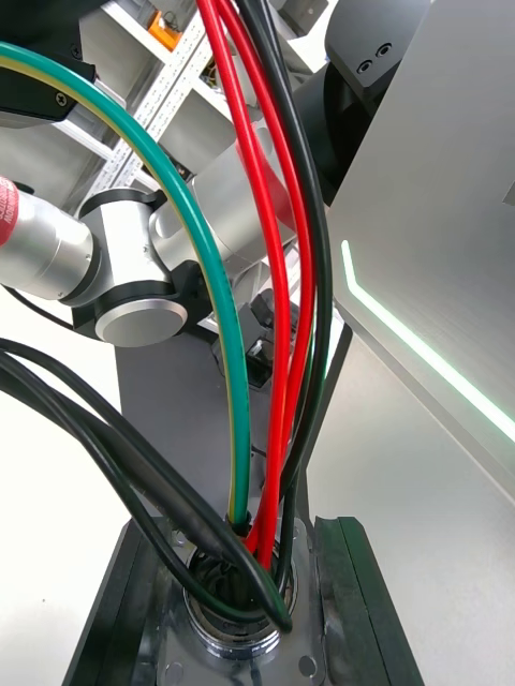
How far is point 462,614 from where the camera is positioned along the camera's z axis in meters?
0.120

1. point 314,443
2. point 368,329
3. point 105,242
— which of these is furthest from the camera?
point 105,242

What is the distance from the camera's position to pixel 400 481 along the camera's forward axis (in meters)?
0.144

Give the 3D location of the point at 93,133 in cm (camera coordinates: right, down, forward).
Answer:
(-84.3, -109.9, 220.0)

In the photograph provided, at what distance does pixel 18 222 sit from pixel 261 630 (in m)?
0.298

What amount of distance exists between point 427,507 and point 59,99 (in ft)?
0.582

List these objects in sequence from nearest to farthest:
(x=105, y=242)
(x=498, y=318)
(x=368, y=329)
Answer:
(x=498, y=318) < (x=368, y=329) < (x=105, y=242)

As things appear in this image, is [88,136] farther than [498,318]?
Yes

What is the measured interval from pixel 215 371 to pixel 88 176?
144.0 cm

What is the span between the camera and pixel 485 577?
0.377ft

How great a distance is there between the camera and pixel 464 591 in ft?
0.393

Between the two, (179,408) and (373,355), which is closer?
(373,355)

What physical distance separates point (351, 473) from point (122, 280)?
251 millimetres

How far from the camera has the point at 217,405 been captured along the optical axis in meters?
2.499

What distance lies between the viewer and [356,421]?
0.560 feet

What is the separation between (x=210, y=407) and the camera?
7.963ft

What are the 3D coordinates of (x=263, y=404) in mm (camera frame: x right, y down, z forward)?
(67, 451, 3000)

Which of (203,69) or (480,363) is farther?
(203,69)

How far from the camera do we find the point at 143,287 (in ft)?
1.145

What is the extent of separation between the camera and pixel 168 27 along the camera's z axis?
79.43 inches

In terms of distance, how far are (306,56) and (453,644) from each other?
8.422 feet

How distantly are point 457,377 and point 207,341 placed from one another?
10.184 ft

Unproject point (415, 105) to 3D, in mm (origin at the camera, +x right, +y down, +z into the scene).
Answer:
(55, -81, 143)
